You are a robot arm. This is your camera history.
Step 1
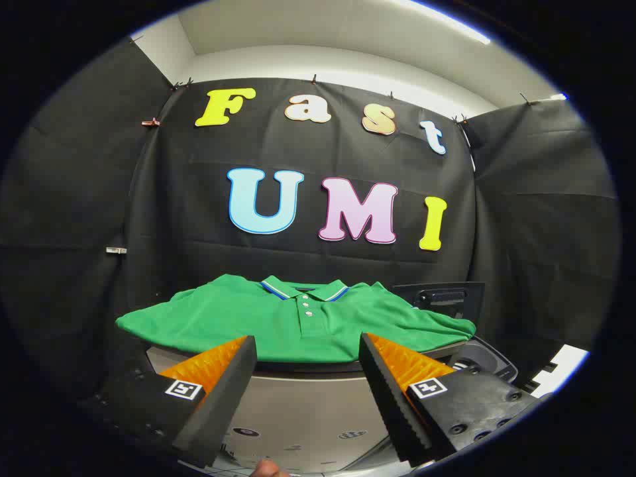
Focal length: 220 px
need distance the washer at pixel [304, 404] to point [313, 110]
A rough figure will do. 1.21 m
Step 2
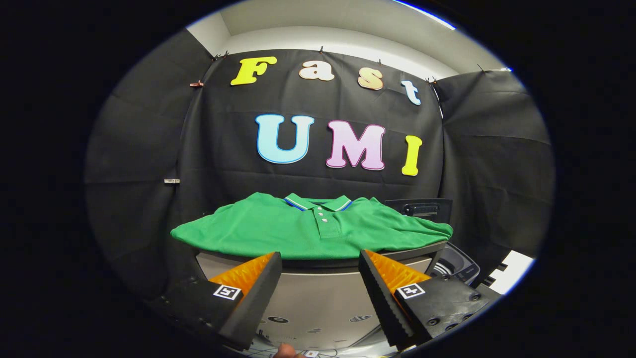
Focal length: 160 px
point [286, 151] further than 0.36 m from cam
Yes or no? yes
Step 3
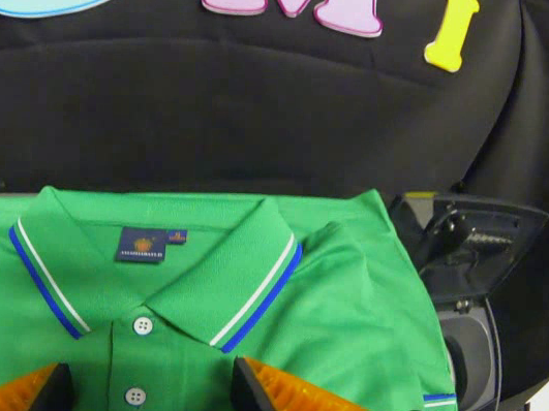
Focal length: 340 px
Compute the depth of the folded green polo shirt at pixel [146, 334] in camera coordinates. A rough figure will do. 0.15 m
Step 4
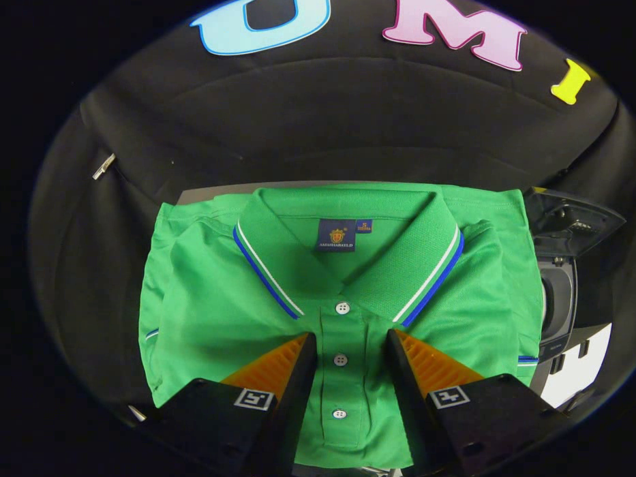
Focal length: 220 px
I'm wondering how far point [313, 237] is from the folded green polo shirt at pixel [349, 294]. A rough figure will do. 0.06 m
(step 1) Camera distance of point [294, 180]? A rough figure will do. 0.91 m
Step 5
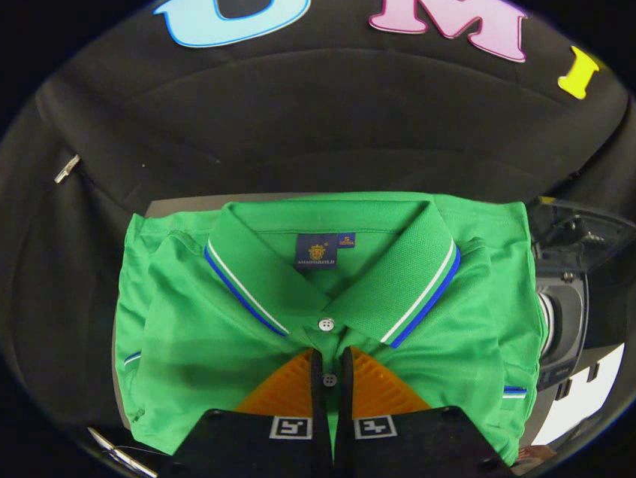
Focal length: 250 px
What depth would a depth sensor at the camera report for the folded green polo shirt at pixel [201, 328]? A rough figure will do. 0.15 m
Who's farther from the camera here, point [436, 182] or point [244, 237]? point [436, 182]
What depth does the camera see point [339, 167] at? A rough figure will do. 0.73 m
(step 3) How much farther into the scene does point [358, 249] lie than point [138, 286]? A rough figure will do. 0.05 m
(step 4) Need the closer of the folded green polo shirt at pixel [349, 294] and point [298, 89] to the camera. the folded green polo shirt at pixel [349, 294]
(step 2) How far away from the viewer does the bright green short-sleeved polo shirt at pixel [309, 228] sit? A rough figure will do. 0.24 m
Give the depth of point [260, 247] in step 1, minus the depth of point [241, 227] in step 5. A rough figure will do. 0.70 m
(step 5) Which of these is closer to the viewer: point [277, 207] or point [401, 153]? point [277, 207]
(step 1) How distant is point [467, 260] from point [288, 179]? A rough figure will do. 1.12 m
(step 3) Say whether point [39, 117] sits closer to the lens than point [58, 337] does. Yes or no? no
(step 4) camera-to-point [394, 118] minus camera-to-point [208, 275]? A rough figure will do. 0.35 m
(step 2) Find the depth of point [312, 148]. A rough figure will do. 0.89 m
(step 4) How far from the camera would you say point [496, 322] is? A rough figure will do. 0.11 m
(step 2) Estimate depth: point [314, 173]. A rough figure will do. 0.91 m
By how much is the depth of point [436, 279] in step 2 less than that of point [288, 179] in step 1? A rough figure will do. 0.84 m
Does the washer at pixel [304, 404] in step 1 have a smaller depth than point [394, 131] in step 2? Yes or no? yes
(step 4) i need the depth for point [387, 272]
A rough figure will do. 0.15 m
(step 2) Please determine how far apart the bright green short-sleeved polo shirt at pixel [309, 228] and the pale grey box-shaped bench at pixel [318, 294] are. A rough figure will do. 0.12 m
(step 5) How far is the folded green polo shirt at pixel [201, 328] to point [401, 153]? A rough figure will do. 0.70 m
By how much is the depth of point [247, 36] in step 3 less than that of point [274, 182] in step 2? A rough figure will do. 0.29 m
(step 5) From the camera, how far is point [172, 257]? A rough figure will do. 0.18 m
